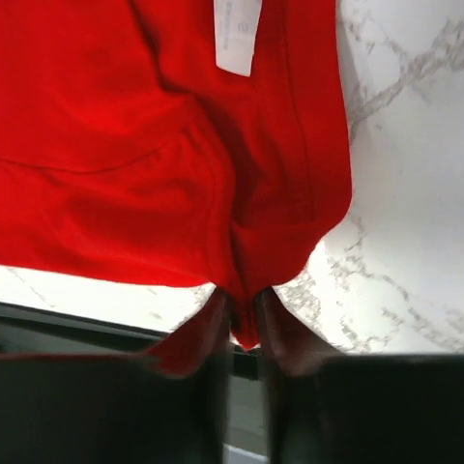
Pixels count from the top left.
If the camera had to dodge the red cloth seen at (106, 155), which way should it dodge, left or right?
right
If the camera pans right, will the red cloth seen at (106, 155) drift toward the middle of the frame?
no
